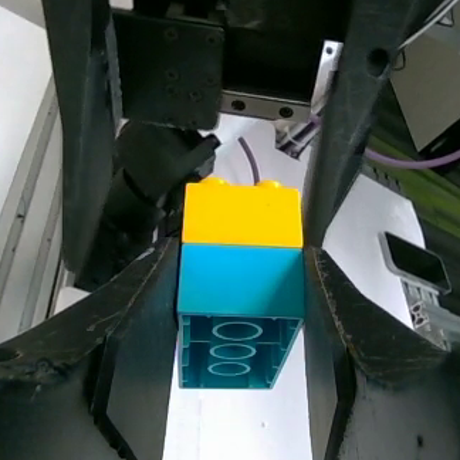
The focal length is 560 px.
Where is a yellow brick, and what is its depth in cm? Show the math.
Position in the image: (227, 213)
Edge pixels: (184, 210), (299, 215)
Span in the image = sqrt((299 - 184)^2 + (215 - 210)^2) = 115 px
Actual span: about 3.1 cm
Distance from the camera = focal length * actual span / span in the image = 560 * 3.1 / 115 = 15.1 cm
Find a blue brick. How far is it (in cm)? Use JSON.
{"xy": [240, 291], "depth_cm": 13.7}
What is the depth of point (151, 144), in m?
0.48
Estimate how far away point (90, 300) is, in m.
0.10
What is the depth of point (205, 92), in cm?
21.7
